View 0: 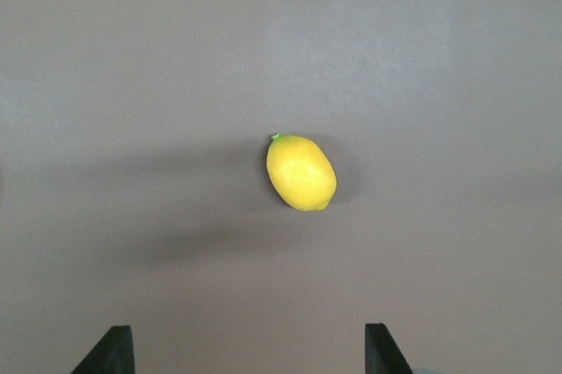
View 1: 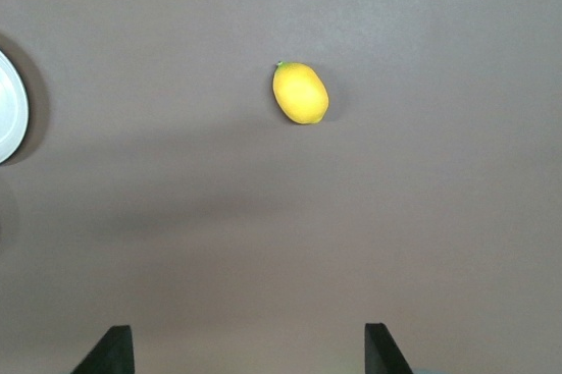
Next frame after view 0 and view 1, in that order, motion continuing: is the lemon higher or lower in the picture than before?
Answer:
higher
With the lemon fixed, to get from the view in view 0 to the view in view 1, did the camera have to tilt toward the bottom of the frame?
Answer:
yes
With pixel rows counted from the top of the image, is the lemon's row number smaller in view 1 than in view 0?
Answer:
yes
